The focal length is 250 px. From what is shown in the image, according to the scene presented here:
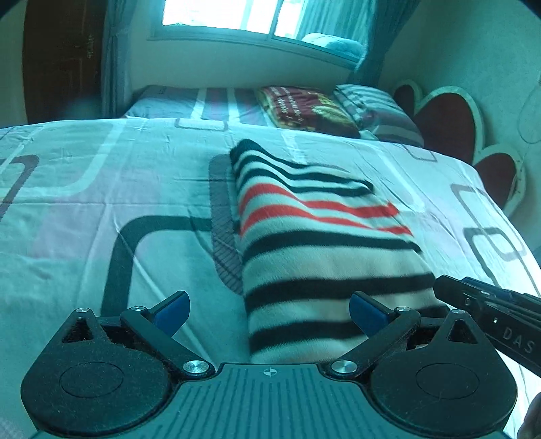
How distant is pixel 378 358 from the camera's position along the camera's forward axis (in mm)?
66

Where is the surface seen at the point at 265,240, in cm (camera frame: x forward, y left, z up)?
(22.1, 0.6, -0.5)

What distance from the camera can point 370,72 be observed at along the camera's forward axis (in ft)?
5.182

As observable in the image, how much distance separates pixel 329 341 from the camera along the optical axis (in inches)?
6.71

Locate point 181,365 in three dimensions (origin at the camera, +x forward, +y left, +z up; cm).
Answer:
(6.2, 2.6, -3.7)

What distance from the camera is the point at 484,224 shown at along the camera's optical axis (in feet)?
1.511

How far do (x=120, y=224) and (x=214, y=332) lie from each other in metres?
0.169

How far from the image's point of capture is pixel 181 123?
17.38 inches

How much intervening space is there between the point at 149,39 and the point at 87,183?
161.5 centimetres

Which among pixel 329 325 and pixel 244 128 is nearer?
pixel 329 325

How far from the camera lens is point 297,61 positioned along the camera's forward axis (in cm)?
153.9

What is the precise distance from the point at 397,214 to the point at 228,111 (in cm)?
122.4

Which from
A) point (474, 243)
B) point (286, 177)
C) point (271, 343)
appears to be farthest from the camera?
point (474, 243)

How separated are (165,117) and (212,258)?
3.602ft

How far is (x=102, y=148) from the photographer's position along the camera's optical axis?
341mm

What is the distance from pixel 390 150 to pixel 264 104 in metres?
1.040

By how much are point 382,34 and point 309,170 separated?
1917 millimetres

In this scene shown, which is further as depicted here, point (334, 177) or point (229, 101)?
point (229, 101)

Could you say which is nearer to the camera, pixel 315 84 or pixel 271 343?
pixel 271 343

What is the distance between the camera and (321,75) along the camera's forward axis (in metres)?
1.634

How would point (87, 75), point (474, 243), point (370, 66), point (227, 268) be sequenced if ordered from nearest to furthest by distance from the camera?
point (227, 268)
point (474, 243)
point (87, 75)
point (370, 66)

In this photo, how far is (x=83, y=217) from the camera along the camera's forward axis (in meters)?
0.245

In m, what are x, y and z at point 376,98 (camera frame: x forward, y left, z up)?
(1.399, -0.695, 0.918)
